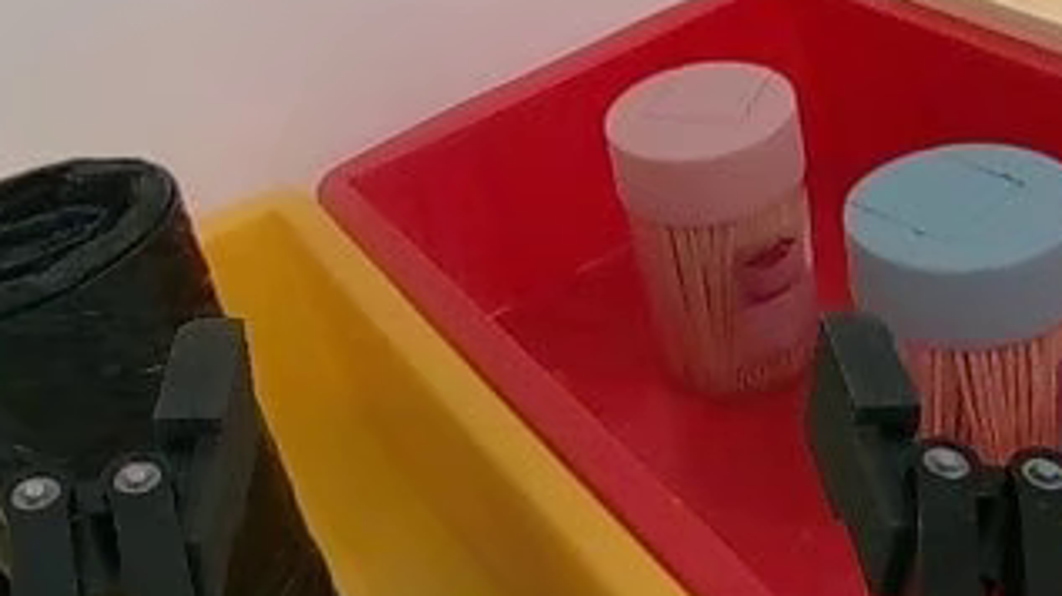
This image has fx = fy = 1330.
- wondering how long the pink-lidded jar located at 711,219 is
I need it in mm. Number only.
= 87
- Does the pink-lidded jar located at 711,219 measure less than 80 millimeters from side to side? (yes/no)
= Yes
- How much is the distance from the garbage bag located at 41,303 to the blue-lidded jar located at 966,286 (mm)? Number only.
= 170
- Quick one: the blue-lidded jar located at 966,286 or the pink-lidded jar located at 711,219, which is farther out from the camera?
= pink-lidded jar
